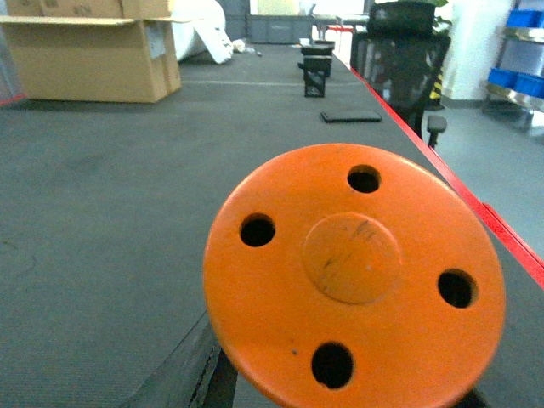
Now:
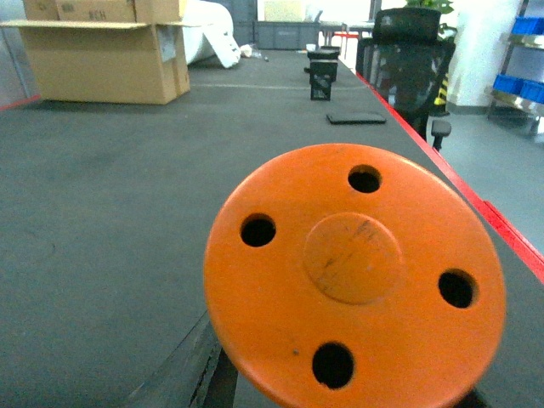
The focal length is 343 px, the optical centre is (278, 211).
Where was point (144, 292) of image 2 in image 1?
[131, 309]
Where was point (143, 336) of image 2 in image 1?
[129, 358]
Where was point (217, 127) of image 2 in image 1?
[208, 127]
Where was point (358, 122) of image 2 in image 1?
[353, 120]
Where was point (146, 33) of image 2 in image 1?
[134, 29]
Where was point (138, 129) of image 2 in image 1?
[126, 130]
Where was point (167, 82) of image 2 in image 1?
[156, 80]
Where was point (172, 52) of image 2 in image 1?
[161, 48]
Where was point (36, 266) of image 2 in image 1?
[16, 281]
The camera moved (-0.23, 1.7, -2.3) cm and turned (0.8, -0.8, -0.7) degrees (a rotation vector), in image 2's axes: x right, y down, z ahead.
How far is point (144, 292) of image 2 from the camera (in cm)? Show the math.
Match in image 1: (131, 309)
Lens distortion: small
Without the rotation = (131, 309) rotated by (-0.8, 0.8, 0.7) degrees = (135, 312)
Disparity in y = 312 - 292 = 20 px
Pixels from centre = 312 - 211 = 101 px
Depth = (focal length × move down - pixels from centre × move ahead) / disparity = (343 × 1.7 - 101 × (-2.3)) / 20 = (583.1 - (-232.3)) / 20 = 815.4 / 20 = 40.8 cm
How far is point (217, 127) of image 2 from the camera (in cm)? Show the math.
Match in image 1: (208, 127)
Lens distortion: small
Without the rotation = (208, 127) rotated by (-0.8, 0.8, 0.7) degrees = (214, 131)
Disparity in y = 131 - 127 = 4 px, too small to triangulate
Depth by eye ≈ 96.7 cm
